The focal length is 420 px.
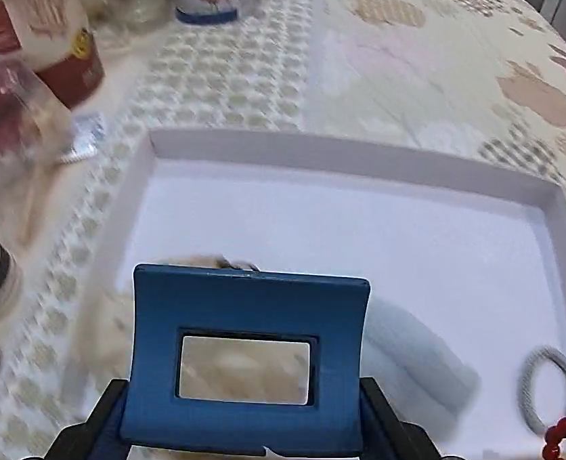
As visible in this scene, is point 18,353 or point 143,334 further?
point 18,353

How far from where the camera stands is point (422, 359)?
7.45 inches

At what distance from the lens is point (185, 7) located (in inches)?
17.32

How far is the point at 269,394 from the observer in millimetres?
196

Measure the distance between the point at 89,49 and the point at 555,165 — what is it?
0.468 metres

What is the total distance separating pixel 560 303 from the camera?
0.263 metres

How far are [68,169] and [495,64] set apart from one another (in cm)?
49.4

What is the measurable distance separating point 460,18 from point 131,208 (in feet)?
1.738

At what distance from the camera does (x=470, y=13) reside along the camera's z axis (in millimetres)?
537

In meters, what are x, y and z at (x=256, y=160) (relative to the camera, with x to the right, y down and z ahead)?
(-0.019, -0.053, 0.312)

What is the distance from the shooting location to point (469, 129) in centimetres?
36.6

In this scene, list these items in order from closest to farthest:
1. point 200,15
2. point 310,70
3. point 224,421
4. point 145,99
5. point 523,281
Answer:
1. point 224,421
2. point 523,281
3. point 145,99
4. point 310,70
5. point 200,15

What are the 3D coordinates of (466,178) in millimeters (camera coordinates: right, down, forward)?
(144, -43, 305)

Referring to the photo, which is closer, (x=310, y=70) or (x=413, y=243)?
(x=413, y=243)

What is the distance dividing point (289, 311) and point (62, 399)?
0.597 ft

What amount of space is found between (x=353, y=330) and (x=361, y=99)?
31.0 cm

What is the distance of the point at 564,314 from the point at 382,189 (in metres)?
0.172

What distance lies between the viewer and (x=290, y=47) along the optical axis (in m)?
0.423

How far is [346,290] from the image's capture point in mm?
109

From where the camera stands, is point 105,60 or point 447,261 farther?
point 105,60

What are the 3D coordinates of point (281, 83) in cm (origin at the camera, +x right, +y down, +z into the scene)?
(0.1, -14.0, 38.3)

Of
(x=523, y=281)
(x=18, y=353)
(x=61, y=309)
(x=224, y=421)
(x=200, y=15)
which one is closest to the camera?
(x=224, y=421)

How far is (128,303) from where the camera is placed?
0.215 metres
